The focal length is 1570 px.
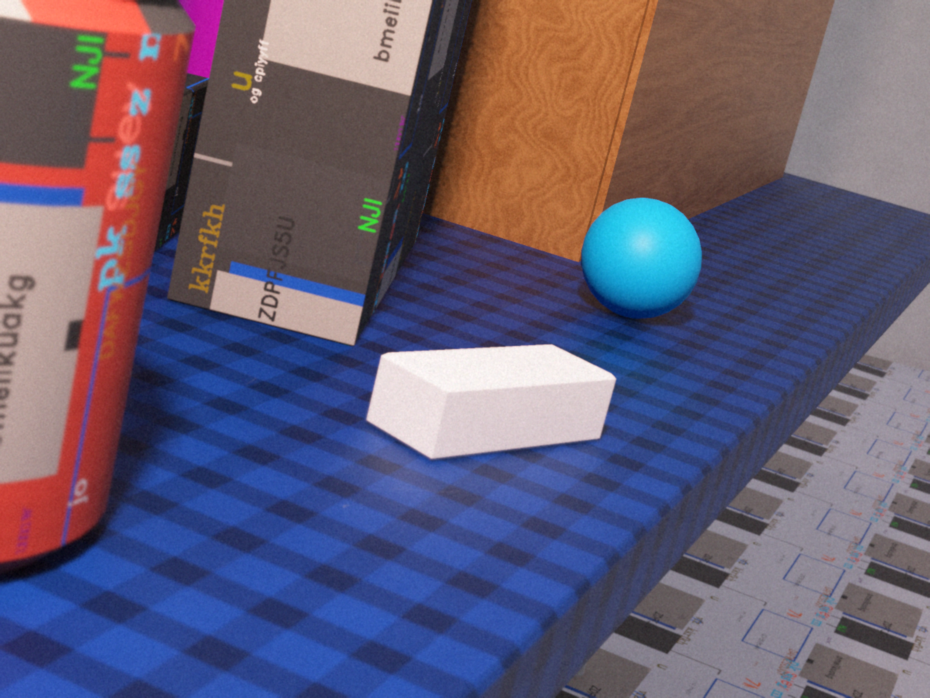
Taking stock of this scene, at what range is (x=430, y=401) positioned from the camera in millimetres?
399

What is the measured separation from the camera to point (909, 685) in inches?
76.43

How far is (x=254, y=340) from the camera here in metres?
0.46

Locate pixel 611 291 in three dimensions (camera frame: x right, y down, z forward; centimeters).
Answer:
(5.5, -2.2, 58.7)

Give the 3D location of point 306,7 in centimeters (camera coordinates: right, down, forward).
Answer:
(-4.6, -9.9, 45.5)

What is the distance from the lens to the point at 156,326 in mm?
454

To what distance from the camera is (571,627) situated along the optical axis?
1.141 ft

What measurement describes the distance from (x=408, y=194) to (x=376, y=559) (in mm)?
231

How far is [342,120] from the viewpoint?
462 mm

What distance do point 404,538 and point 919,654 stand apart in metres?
1.83

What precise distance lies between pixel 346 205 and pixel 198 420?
0.10 meters

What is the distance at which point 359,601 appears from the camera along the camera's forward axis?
0.31 m

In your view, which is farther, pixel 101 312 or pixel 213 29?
pixel 213 29

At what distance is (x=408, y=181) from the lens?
0.53 m

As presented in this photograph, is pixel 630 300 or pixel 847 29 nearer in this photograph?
pixel 630 300

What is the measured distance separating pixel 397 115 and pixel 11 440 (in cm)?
21.4

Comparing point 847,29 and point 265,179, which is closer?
point 265,179
